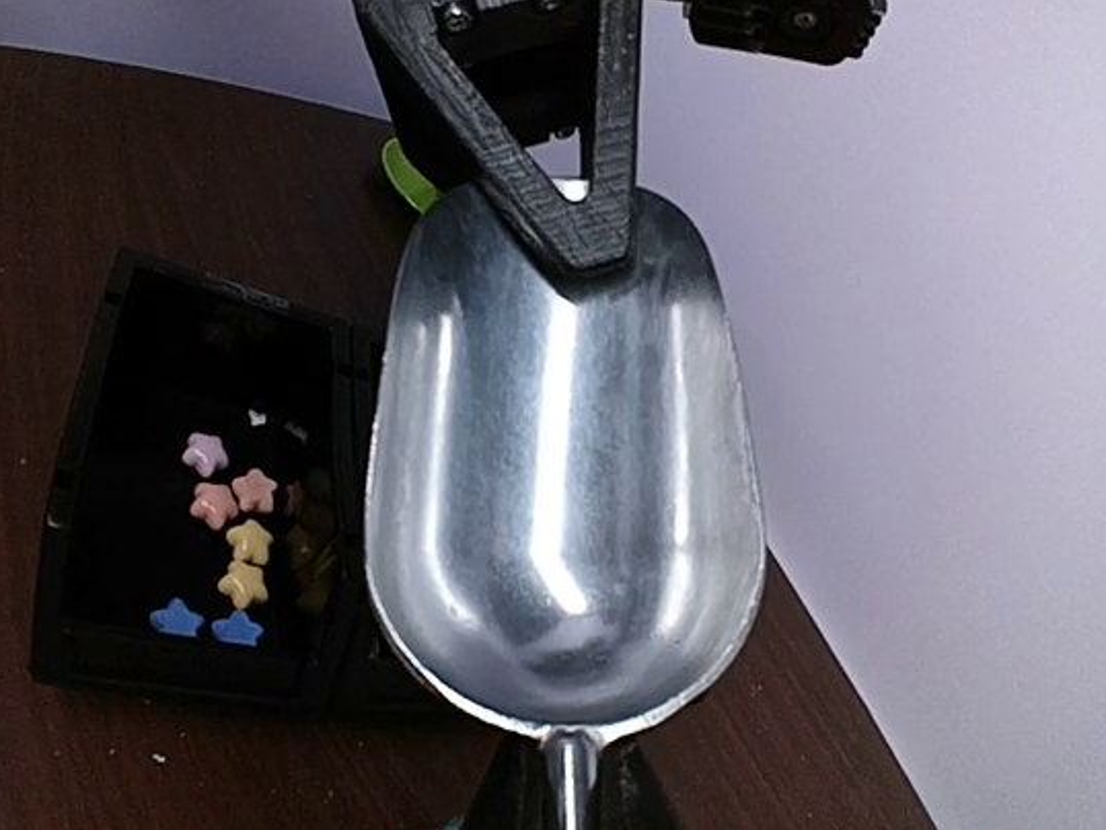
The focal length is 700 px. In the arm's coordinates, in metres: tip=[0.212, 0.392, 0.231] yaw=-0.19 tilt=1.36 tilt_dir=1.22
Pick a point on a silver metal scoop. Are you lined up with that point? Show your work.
Silver metal scoop: pixel (551, 496)
Spot straight below the gripper: (573, 760)
Error right in the image ≈ -0.012 m
Error up in the image ≈ 0.040 m
Image right, in the arm's axes = (cos(yaw), sin(yaw)) = (cos(-0.19), sin(-0.19)) = (0.982, -0.189)
Image up, in the arm's axes = (-sin(yaw), cos(yaw)) = (0.189, 0.982)
Move = error right × image right + error up × image up = -0.012 × (0.982, -0.189) + 0.040 × (0.189, 0.982) = (-0.004, 0.042) m
Goal = tip + move = (0.212, 0.392) + (-0.004, 0.042) = (0.208, 0.434) m
Length of the move = √((-0.004)² + 0.042²) = 0.042 m
Lined up (within 0.02 m)? 0.042 ≥ 0.02, so no
